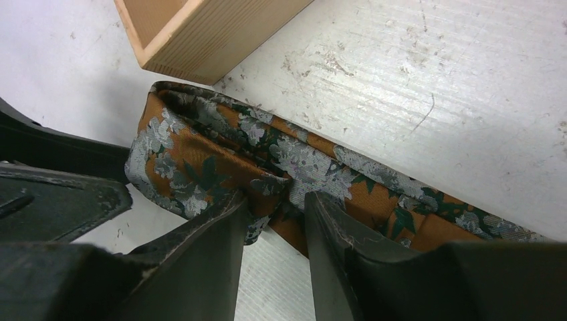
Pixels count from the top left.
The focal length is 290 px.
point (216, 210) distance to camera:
4 inches
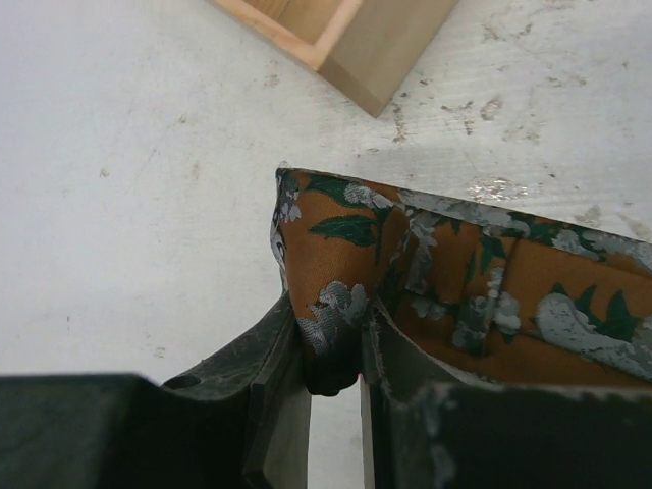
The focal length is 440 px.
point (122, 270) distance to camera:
11 inches
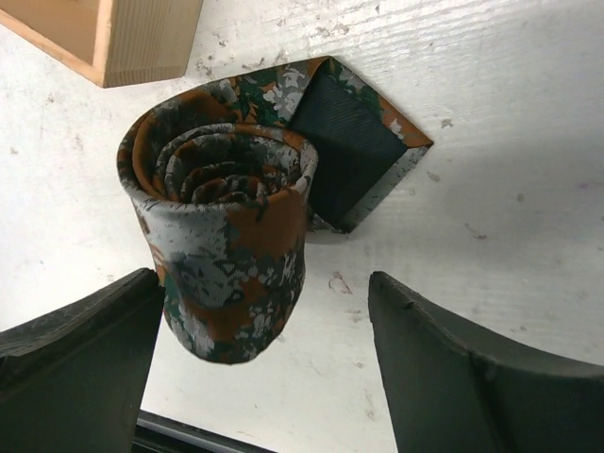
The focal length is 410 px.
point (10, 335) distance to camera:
3 inches
